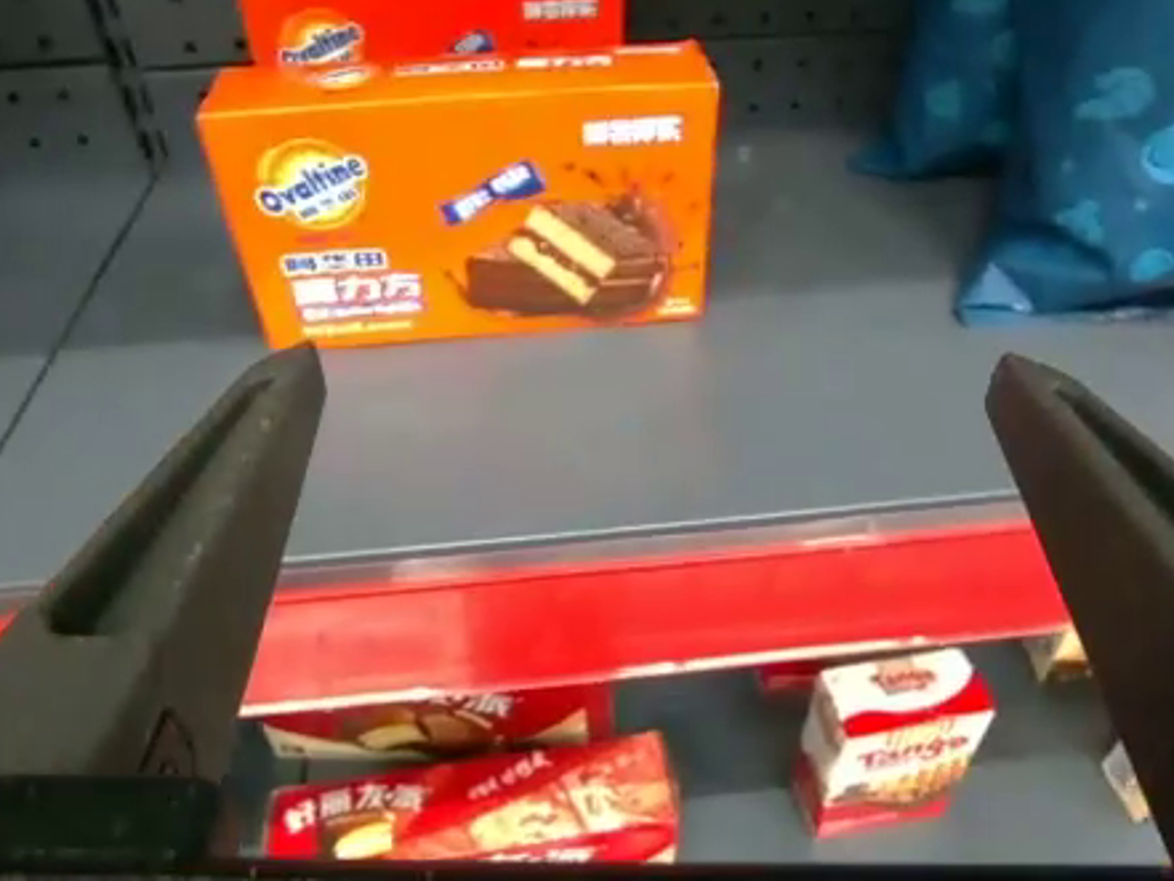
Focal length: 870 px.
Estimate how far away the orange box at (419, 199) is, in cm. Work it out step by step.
True span ≈ 18.4 cm
Opposite edges: (224, 211), (713, 182)
Span in pixels = sqrt((713 - 224)^2 + (211 - 182)^2) = 490 px
Distance from the camera = focal length * true span / span in pixels = 870 * 18.4 / 490 = 32.7 cm
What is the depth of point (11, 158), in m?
0.476
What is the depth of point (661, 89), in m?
0.310
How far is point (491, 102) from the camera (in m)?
0.306
